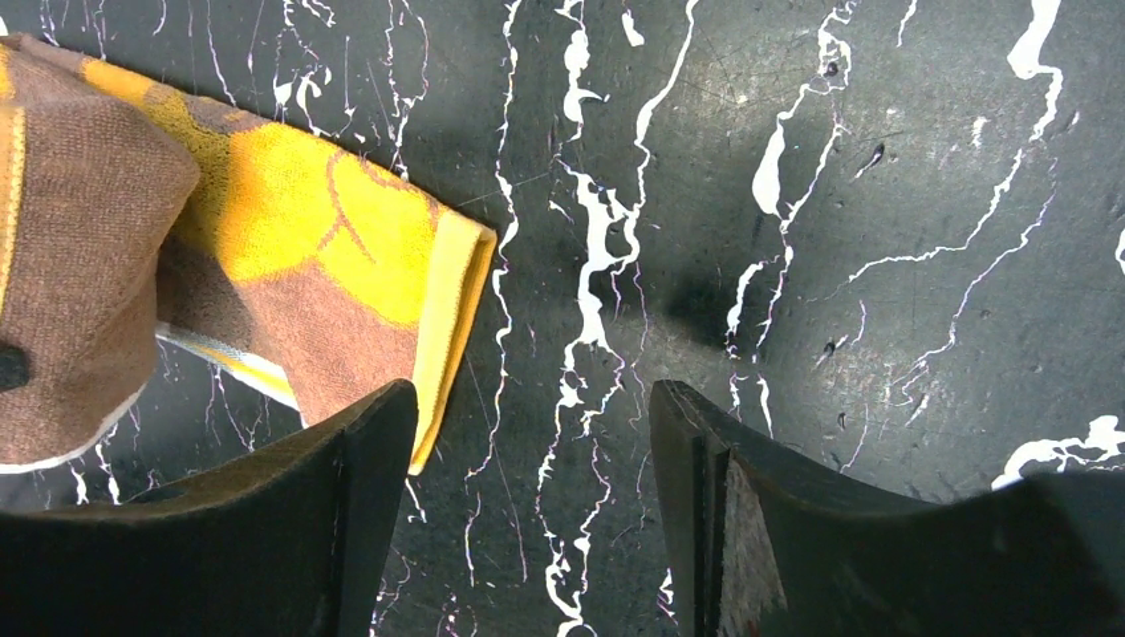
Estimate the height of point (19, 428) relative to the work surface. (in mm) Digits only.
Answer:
100
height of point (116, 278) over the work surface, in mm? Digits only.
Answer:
72
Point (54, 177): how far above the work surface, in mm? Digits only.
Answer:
83
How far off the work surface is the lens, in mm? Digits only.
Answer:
199
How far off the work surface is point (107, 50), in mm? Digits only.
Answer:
0
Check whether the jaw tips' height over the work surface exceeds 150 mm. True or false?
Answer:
false
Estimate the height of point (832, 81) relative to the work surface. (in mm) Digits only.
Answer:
0
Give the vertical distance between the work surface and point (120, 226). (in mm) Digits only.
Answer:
67
